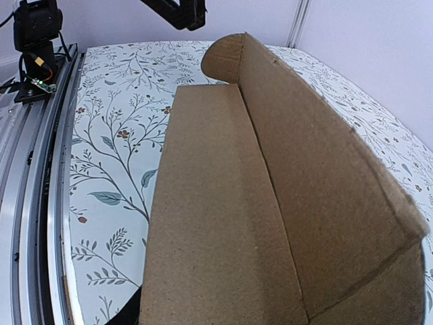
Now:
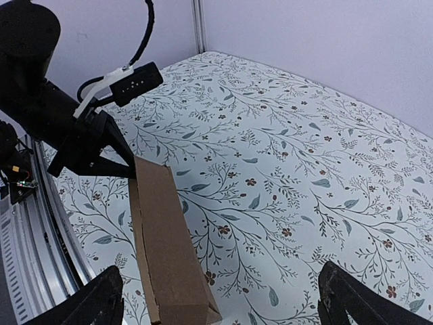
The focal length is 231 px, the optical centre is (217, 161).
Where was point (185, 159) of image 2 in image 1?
hidden
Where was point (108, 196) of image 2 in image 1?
[141, 139]
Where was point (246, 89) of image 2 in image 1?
[339, 98]
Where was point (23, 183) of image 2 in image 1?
[39, 83]
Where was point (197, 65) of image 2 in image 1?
[286, 55]
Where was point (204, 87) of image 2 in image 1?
hidden
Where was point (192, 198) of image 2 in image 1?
hidden
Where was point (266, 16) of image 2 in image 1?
[378, 36]
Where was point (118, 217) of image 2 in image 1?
[144, 173]
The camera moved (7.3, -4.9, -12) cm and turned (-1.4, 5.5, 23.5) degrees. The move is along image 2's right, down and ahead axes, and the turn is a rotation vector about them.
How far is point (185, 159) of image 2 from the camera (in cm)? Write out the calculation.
Same point in image 1: hidden, so can't triangulate
Depth ~ 42.3 cm
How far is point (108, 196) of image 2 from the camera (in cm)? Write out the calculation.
Same point in image 1: (141, 139)
Lens distortion: too large to triangulate
Depth ~ 37.2 cm
